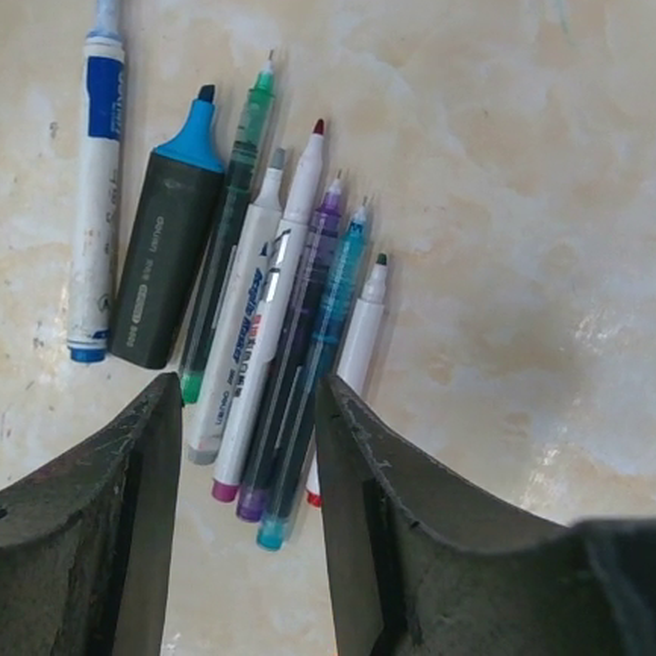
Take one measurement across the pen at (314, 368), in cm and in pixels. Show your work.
Actual size ≈ 11.9 cm
Endpoints: (265, 547), (359, 208)
Apparent size = √((359 − 265)² + (547 − 208)²) = 352 px
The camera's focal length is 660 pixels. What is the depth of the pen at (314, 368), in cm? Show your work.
Distance = focal length × actual size / apparent size = 660 × 11.9 / 352 = 22.3 cm
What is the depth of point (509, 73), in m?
0.199
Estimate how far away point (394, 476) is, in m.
0.088
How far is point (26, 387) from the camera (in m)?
0.263
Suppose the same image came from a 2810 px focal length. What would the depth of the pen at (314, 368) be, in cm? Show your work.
Distance = focal length × actual size / apparent size = 2810 × 11.9 / 352 = 95.0 cm
